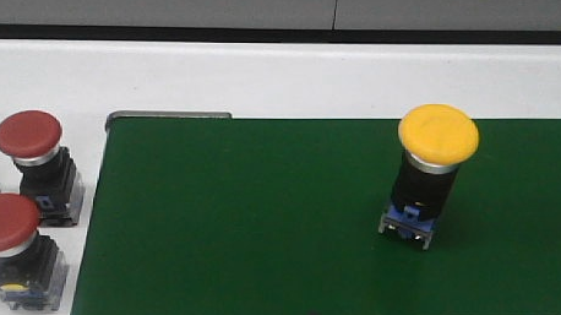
Question: For the quickest grab of the yellow button @ [437, 132], should the gripper parked at the left or right edge of the picture be used?
Answer: Right.

Question: Someone named the side of the yellow button @ [437, 132] that the red button @ [28, 132] is on and got it right. Which side did they name, right or left?
Answer: Left.

Question: If the red button @ [28, 132] gets towed away from the middle of the image, which side goes first, left or right?
Answer: Left.

